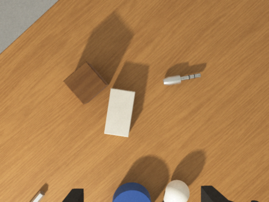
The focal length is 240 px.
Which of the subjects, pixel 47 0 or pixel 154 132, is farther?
pixel 47 0

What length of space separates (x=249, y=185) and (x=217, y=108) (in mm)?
124

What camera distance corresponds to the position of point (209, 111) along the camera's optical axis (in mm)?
347

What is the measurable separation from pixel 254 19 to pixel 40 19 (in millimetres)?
301

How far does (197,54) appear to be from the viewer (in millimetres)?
342

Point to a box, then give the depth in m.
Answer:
(119, 112), 0.322 m

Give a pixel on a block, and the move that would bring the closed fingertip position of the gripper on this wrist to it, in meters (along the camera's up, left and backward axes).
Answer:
(85, 83), offset (0.088, 0.067, -0.136)

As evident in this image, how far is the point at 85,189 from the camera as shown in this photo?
349 mm

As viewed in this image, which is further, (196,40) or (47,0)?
(47,0)

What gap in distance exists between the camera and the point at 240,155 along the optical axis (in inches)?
13.85

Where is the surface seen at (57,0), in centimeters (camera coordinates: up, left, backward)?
(47.7, 36.5, -113.5)

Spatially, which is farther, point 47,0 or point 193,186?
point 47,0

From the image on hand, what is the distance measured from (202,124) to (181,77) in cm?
7.6

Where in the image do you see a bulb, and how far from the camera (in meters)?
[176, 192], 0.320 meters

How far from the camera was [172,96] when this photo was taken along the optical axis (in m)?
0.34

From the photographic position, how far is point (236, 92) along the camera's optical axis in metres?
0.35

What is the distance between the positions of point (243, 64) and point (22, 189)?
1.199 ft

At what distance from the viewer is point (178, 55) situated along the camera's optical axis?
13.42 inches

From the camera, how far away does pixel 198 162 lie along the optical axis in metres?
0.35

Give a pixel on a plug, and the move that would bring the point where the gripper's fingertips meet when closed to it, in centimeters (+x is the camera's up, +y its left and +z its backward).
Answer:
(179,78), offset (9.6, -5.6, -16.5)

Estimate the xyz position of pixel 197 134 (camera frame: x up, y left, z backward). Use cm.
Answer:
(-4.9, -9.2, -34.8)
